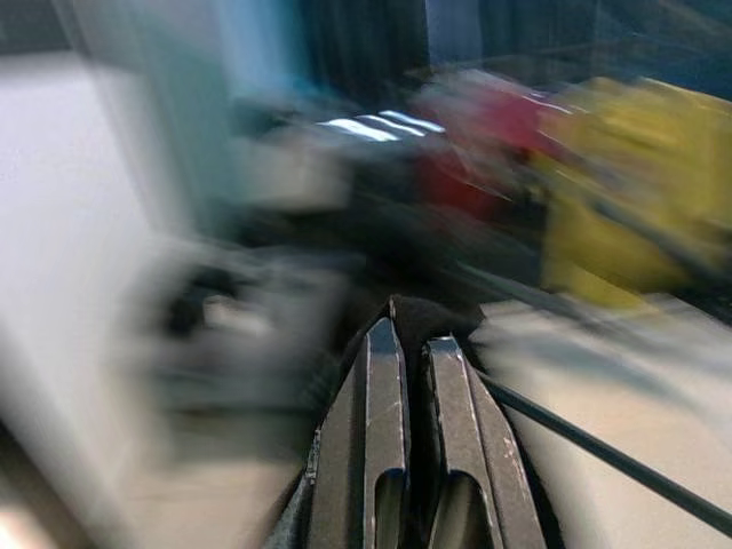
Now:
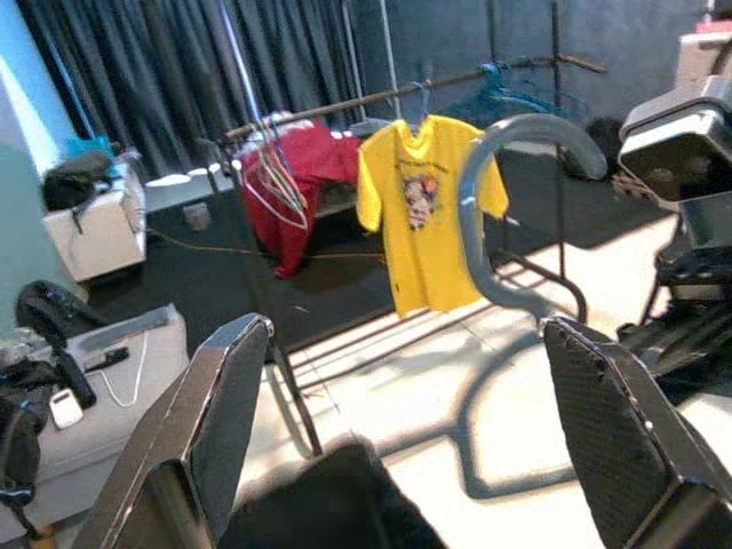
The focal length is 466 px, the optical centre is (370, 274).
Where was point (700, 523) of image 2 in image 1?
on the gripper
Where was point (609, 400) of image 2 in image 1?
on the gripper
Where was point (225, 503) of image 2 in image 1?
on the gripper
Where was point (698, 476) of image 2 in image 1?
on the gripper
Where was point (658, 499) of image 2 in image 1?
on the gripper
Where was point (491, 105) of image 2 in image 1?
out of view
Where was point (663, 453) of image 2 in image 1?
on the gripper
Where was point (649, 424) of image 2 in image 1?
on the gripper
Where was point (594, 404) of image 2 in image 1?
on the gripper
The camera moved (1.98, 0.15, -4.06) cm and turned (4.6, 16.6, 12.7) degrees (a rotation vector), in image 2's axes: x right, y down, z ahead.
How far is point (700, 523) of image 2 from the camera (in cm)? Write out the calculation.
Match in image 1: it moves with the camera, so can't triangulate
Estimated depth ~ 6.8 cm
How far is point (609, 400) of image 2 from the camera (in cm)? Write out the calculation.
Match in image 1: it moves with the camera, so can't triangulate
Estimated depth ~ 8.3 cm
